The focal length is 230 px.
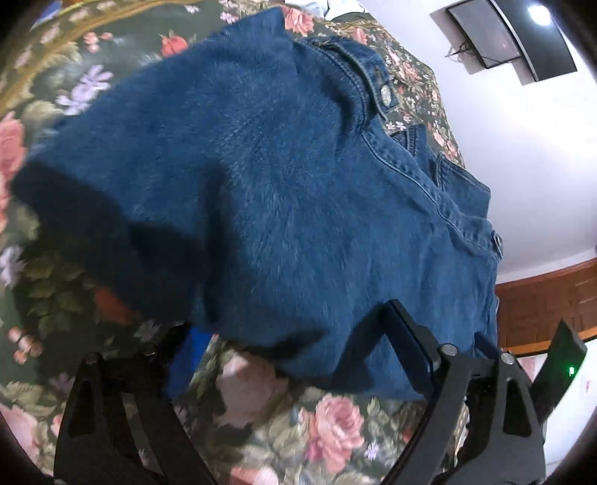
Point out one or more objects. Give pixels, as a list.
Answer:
- dark screen [542,42]

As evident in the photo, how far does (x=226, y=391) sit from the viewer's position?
4.17 inches

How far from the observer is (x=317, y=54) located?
0.109 m

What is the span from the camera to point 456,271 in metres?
0.204

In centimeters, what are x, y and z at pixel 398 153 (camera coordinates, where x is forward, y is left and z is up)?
(18.2, -8.9, 7.8)

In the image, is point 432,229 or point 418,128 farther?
point 418,128

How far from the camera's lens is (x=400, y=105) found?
0.274 meters

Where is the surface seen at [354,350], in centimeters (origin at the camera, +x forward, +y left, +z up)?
(10.5, -2.8, -5.6)

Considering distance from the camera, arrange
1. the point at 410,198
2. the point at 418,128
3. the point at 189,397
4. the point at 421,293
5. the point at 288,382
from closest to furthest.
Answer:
the point at 189,397, the point at 288,382, the point at 421,293, the point at 410,198, the point at 418,128

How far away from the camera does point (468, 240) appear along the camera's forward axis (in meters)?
0.235

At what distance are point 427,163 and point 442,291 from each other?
15.6 centimetres

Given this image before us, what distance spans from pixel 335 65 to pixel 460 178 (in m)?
0.242

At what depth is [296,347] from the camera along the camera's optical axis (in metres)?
0.096

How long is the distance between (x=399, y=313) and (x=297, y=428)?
0.312 feet

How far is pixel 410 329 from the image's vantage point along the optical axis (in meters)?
0.087

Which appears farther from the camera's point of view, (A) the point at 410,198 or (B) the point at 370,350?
(A) the point at 410,198

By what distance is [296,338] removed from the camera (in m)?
0.094

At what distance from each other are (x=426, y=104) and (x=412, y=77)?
80 millimetres
